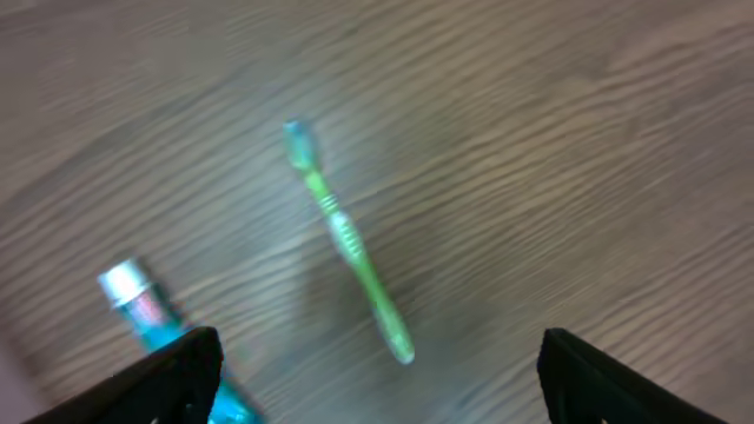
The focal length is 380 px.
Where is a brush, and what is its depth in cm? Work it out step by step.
Location: (349, 243)
Endpoints: (287, 121), (407, 363)
Span in the image = √((407 − 287)² + (363 − 121)²) = 270 px
Actual span ≈ 19.1 cm
Distance = focal length × actual span ÷ span in the image = 380 × 19.1 ÷ 270 = 26.9 cm
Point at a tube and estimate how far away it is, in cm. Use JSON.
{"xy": [149, 312], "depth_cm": 23.8}
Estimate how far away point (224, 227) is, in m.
0.263
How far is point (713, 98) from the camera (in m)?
0.303
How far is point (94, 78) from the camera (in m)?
0.258
